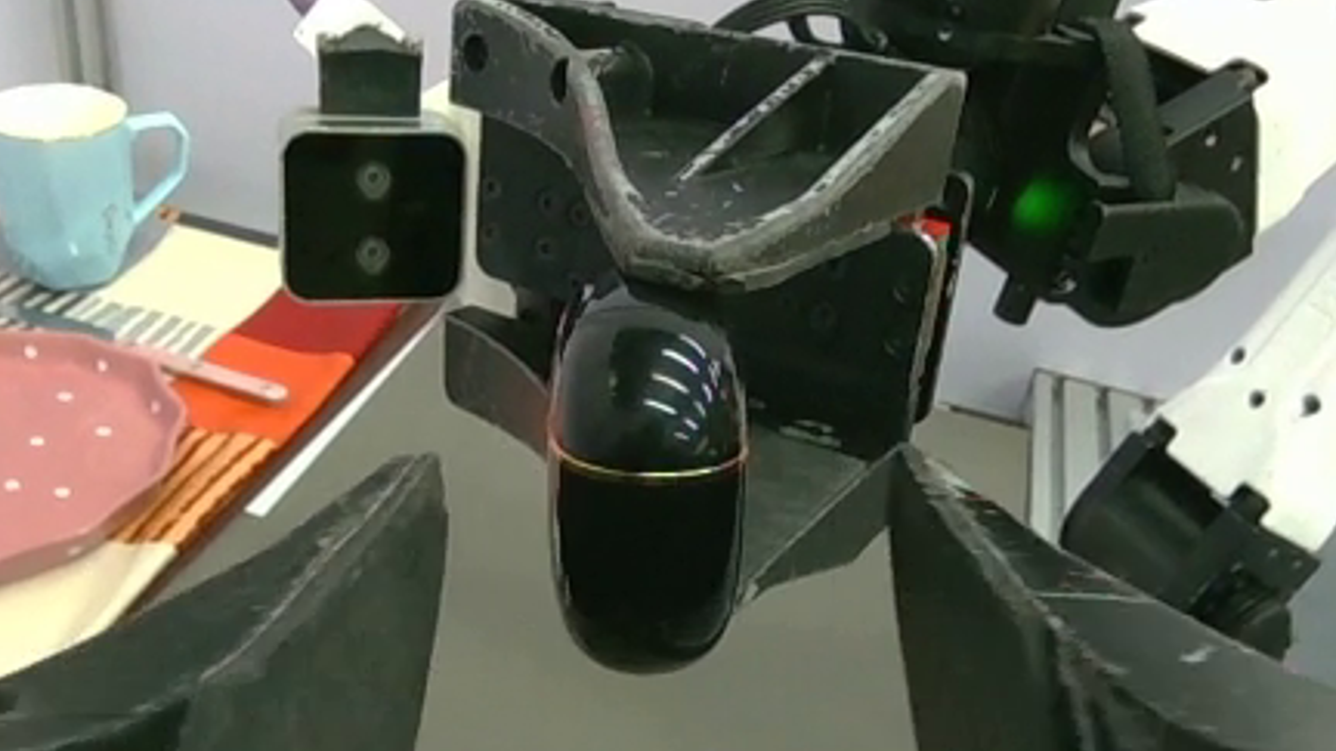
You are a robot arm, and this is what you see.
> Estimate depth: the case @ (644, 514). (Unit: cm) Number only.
12.9
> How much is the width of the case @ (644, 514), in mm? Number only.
21
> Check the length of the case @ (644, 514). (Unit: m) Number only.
0.042
